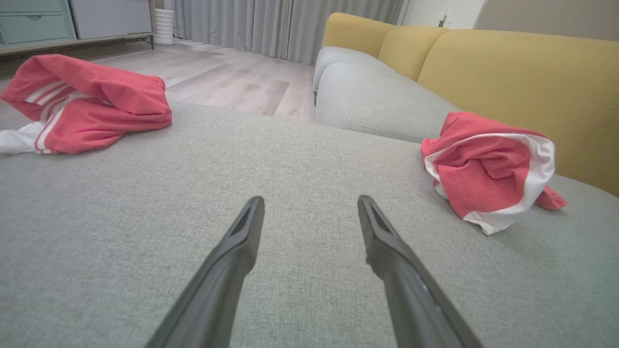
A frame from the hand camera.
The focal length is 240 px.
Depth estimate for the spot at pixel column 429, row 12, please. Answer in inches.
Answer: 86.7
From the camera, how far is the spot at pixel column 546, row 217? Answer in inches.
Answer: 11.1
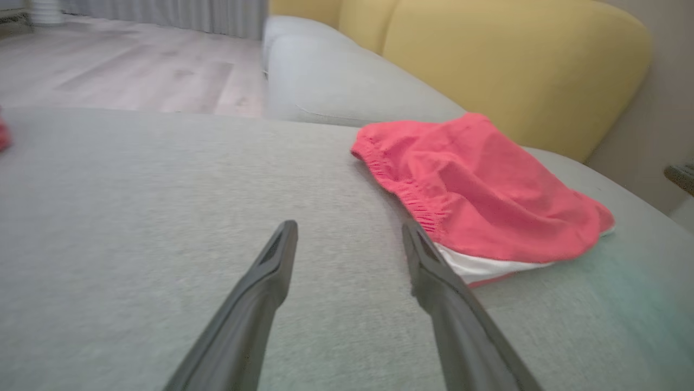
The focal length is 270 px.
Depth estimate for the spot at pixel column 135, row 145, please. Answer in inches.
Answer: 9.8
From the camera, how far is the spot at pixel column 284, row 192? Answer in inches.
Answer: 9.1
